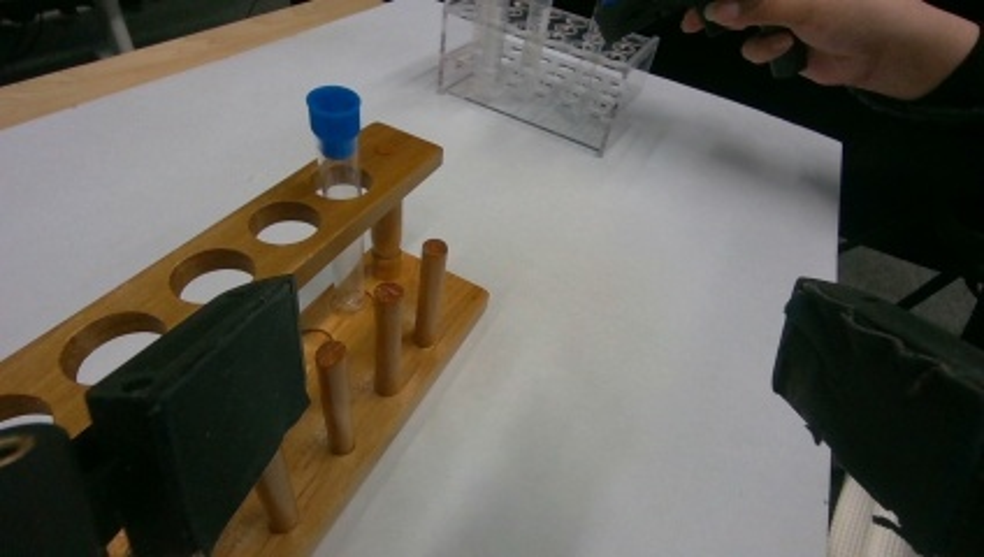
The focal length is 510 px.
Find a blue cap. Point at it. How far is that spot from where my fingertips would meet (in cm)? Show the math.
Where the fingertips would meet: pixel (534, 312), depth ≈ 11.4 cm
Blue cap: pixel (333, 100), depth ≈ 15.7 cm
Forward = object depth - fingertip depth = 15.7 - 11.4 = 4.3 cm
Right of the fingertips ≈ -5.9 cm
Down from the fingertips ≈ -6.3 cm
Distance = √(forward² + right² + down²) = √(4.3² + (-5.9)² + (-6.3)²) = 9.6 cm
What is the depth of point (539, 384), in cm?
23.9
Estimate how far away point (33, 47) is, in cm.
154.5
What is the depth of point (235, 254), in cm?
15.5
